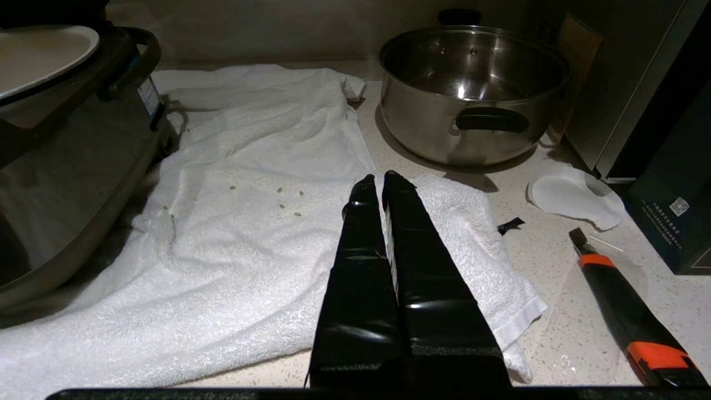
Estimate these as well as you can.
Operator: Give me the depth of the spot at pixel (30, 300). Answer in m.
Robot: 0.314
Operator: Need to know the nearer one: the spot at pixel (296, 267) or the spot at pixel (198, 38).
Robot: spot at pixel (296, 267)
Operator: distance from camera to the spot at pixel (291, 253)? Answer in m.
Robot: 0.376
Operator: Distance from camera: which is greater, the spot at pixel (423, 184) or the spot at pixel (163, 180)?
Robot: spot at pixel (163, 180)
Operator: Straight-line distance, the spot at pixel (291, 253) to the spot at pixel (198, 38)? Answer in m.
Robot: 0.505
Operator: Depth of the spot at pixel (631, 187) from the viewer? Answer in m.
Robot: 0.429
